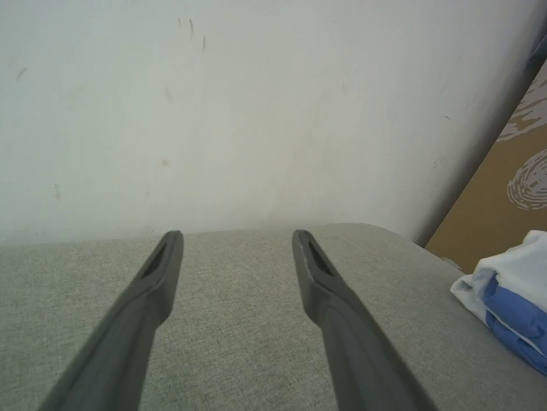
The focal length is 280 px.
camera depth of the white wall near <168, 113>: 32.9 cm.
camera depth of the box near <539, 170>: 75.2 cm.
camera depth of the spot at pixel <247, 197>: 46.6 cm.
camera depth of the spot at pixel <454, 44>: 61.4 cm.
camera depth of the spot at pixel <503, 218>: 81.9 cm.
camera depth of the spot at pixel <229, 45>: 33.5 cm.
